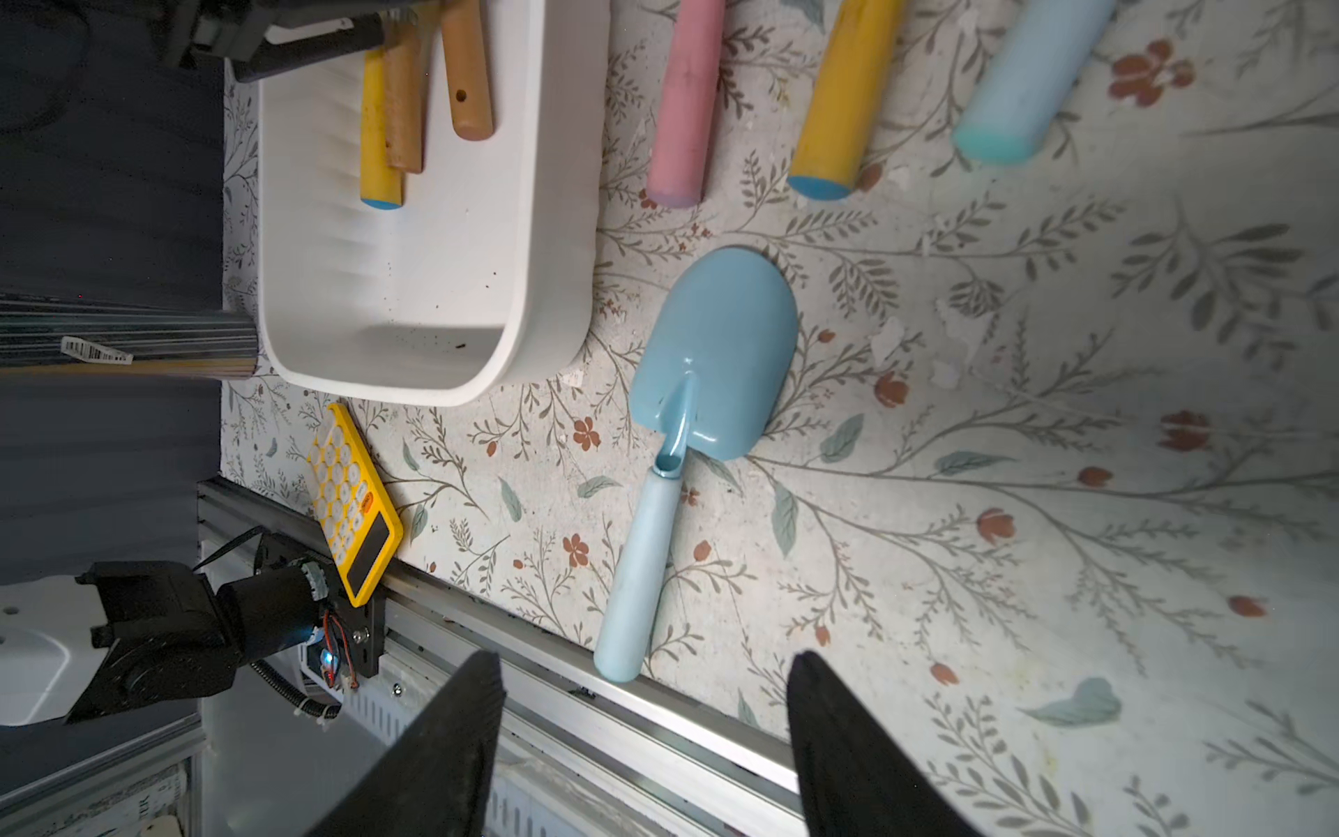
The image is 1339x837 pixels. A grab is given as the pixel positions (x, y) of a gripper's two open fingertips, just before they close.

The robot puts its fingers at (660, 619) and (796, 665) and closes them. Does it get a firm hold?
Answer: No

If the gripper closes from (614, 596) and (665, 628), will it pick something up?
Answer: No

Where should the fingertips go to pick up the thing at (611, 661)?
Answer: [[646, 455], [714, 485]]

